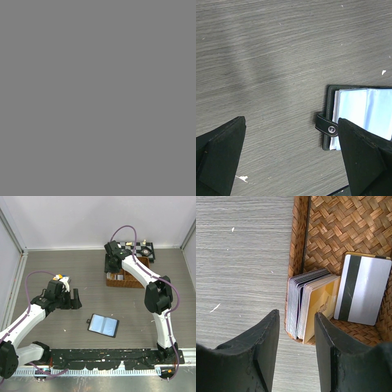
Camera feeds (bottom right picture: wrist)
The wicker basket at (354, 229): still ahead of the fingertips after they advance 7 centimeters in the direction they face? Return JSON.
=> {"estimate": true}
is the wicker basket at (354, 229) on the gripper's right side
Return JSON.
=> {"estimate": true}
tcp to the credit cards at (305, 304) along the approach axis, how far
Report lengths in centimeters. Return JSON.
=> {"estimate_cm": 1.2}
